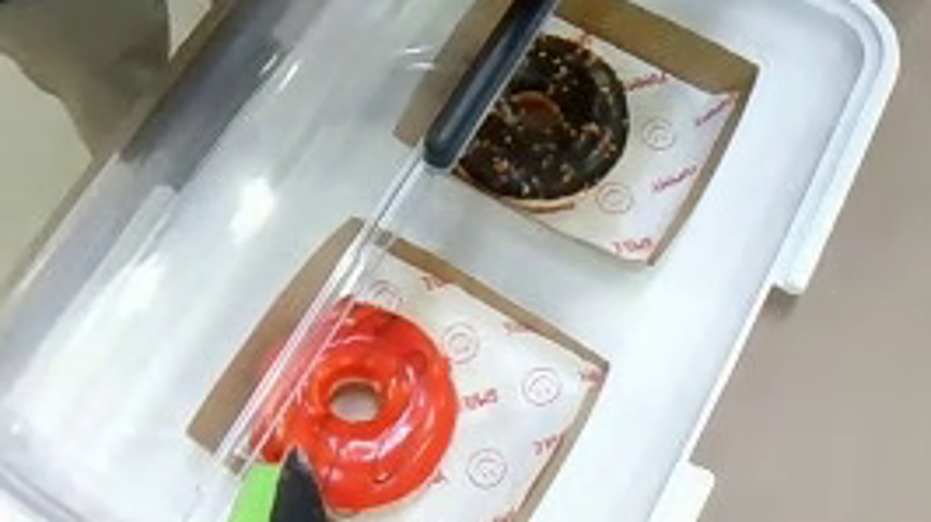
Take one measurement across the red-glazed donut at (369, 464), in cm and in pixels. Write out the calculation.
Actual size ≈ 7.2 cm
Edge pixels: (306, 379), (443, 457)
Apparent size = √((443 − 306)² + (457 − 379)²) = 158 px
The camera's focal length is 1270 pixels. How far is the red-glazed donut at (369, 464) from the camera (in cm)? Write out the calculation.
Depth = focal length × actual size / apparent size = 1270 × 7.2 / 158 = 57.9 cm
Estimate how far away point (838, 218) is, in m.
0.676
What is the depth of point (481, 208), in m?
0.633
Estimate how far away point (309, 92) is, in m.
0.669
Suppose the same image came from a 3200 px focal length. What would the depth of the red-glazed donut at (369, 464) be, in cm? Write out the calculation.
Depth = focal length × actual size / apparent size = 3200 × 7.2 / 158 = 145.8 cm
